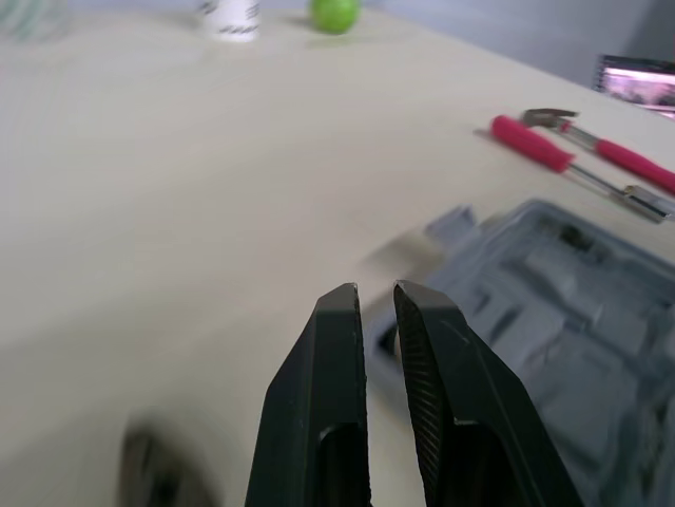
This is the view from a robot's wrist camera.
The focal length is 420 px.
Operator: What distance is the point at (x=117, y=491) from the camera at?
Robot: 12.7cm
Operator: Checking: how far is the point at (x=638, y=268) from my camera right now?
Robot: 24.9cm
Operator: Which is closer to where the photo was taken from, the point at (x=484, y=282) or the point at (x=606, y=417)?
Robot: the point at (x=606, y=417)
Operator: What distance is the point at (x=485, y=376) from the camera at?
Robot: 6.5cm
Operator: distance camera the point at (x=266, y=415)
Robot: 6.3cm
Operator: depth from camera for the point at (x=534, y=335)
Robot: 20.1cm
